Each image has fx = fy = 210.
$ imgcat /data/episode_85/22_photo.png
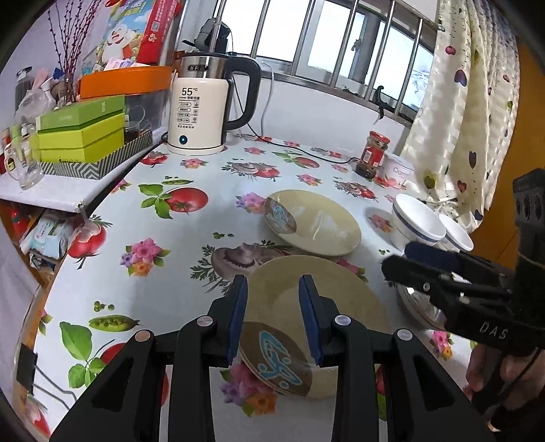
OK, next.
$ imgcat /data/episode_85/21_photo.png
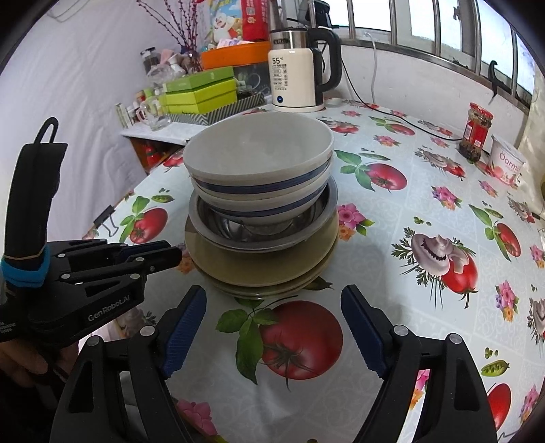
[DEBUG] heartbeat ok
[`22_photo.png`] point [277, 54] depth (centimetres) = 53.5
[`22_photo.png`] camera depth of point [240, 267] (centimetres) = 22.5
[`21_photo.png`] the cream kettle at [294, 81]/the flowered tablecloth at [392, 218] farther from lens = cream kettle
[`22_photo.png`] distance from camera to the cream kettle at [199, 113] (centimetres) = 37.1
